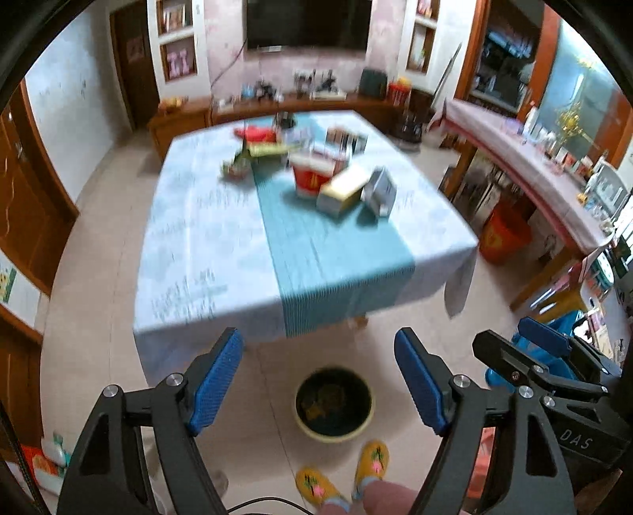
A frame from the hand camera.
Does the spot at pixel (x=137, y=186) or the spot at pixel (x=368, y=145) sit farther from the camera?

The spot at pixel (x=137, y=186).

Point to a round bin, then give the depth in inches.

(x=334, y=406), 30.3 inches

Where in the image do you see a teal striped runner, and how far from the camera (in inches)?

(x=316, y=246), 15.3 inches

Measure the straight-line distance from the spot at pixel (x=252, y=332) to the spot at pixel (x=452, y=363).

36.7 inches.

